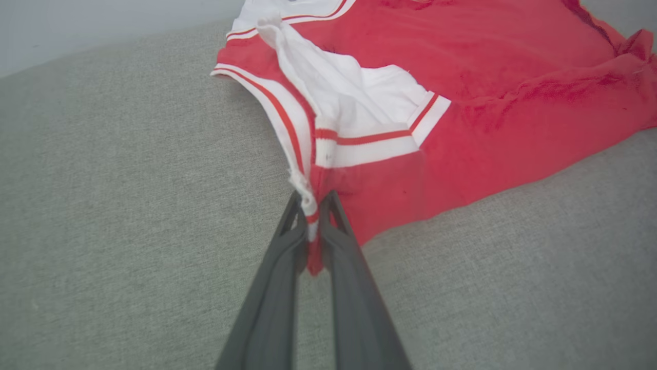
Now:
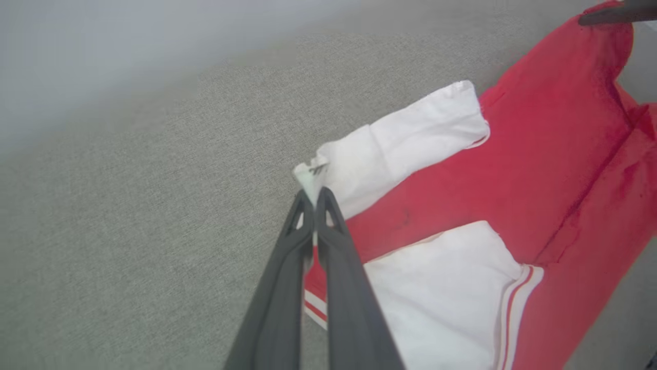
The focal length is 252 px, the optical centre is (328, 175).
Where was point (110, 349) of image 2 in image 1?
[83, 246]
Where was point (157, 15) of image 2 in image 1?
out of view
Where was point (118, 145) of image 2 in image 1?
[156, 58]
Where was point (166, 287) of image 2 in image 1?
[159, 197]
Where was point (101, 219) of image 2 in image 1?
[118, 120]
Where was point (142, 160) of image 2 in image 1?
[174, 74]
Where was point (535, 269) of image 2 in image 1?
moved
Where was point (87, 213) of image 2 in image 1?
[107, 112]
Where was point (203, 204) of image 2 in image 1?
[220, 125]
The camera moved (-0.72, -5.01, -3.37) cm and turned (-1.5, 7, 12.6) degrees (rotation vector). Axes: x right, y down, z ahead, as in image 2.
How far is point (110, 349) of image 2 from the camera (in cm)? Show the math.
Same point in image 1: (83, 246)
Lens distortion: too large to triangulate
Depth by eye ~ 18.0 cm
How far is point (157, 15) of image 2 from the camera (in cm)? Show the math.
Same point in image 1: out of view, so can't triangulate
Depth by eye ~ 36.4 cm
